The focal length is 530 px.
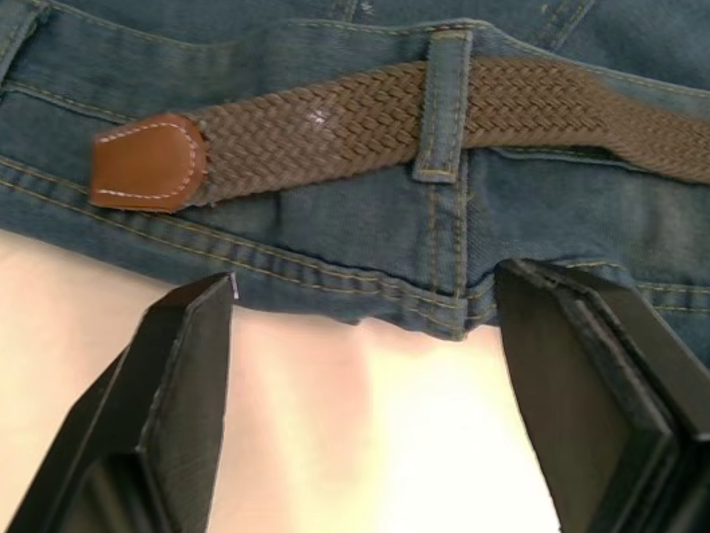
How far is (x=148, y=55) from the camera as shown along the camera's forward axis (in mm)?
152

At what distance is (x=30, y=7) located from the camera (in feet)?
0.477

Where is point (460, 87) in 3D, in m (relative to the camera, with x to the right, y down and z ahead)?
(0.030, -0.051, 0.149)

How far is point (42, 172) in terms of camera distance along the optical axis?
0.139 m

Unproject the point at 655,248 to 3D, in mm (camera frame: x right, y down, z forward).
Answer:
(95, -6, 169)

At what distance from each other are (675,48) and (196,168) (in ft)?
0.553

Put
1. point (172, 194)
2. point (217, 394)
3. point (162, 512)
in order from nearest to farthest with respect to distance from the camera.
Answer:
point (162, 512), point (217, 394), point (172, 194)

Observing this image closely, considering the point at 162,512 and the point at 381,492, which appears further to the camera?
the point at 381,492

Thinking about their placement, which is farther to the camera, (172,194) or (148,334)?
(172,194)

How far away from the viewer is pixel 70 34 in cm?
14.8

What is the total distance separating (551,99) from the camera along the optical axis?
157mm

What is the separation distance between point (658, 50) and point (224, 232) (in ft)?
0.527

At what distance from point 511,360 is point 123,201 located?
104 millimetres

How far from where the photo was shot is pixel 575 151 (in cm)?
16.6

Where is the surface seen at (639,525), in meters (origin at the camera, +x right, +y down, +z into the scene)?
(0.034, 0.031, 0.065)

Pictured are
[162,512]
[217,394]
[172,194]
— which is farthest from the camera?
[172,194]

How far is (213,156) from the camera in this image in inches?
5.42

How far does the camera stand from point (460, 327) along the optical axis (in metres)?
0.146

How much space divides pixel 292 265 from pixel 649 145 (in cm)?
12.0

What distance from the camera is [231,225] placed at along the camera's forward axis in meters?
0.145

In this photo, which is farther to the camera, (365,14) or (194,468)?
(365,14)

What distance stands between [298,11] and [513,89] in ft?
0.232

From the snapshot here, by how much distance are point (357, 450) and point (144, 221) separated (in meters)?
0.099
